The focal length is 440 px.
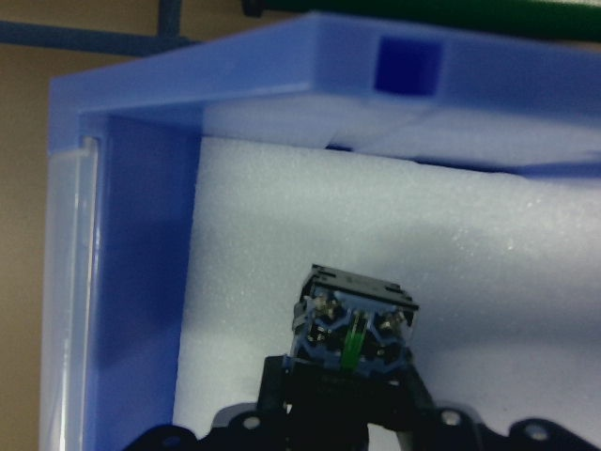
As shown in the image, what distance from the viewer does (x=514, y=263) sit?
0.608ft

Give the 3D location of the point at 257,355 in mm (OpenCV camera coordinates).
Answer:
(-20, 56, 191)

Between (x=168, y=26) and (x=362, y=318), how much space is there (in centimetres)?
15.7

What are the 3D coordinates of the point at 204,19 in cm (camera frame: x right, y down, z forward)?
(-4.5, -9.6, 20.0)

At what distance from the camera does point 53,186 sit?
159 millimetres

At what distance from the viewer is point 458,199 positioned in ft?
0.597

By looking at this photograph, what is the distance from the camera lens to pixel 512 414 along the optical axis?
0.631 ft

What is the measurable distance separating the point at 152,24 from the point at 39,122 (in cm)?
7.0

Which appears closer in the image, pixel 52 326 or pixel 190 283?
pixel 52 326

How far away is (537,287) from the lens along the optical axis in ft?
0.611

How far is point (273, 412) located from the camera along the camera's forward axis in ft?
0.392

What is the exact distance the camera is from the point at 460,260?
18.5 cm

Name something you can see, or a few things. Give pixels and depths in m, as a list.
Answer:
- white foam floor [281, 235]: 0.183 m

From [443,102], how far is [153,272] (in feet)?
0.433

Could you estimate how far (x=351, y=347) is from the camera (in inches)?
5.67

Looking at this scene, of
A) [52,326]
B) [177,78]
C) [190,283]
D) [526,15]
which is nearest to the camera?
[177,78]

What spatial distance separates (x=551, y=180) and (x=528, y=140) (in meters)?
0.097

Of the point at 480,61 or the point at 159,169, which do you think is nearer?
the point at 480,61
